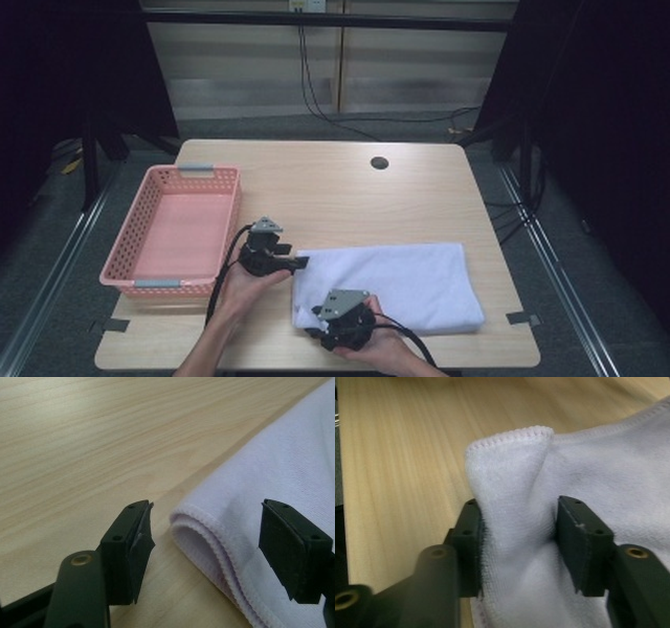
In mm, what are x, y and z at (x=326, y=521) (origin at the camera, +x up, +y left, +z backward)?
(-14, -112, -151)

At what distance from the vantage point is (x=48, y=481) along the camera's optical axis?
13.6 cm

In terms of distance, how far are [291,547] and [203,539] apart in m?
0.042

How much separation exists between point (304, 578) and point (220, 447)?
127 millimetres

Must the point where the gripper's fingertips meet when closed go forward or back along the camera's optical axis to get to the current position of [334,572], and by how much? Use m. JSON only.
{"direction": "back", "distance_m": 0.049}

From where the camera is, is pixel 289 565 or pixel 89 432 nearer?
pixel 289 565

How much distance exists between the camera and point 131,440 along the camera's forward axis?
6.40 inches

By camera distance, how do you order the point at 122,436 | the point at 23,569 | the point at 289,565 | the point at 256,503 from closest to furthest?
the point at 289,565
the point at 23,569
the point at 256,503
the point at 122,436

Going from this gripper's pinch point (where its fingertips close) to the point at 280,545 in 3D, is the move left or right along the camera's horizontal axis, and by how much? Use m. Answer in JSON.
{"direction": "right", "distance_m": 0.024}

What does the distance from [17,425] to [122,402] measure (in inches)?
2.88

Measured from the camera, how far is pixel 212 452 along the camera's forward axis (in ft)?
0.563

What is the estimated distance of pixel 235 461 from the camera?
0.516 ft

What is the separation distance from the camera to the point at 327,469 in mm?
178

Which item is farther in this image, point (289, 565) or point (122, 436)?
point (122, 436)

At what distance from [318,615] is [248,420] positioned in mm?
161

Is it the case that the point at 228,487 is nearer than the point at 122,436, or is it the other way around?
the point at 228,487

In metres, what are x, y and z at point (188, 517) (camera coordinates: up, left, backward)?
(-0.007, -0.010, -0.104)

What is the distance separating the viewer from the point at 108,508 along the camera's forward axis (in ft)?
0.441

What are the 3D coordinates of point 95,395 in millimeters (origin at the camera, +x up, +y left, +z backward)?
(82, 54, -178)

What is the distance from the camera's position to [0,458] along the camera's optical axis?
0.451ft

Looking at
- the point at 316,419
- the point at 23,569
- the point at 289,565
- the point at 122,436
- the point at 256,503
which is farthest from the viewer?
the point at 316,419

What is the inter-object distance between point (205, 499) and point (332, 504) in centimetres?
11.6

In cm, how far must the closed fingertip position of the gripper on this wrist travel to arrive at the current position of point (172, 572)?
3.5

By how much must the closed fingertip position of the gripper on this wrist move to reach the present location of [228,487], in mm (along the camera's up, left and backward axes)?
(16, -18, -19)

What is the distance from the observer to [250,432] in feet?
0.631

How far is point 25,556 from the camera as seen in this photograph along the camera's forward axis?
0.115 meters
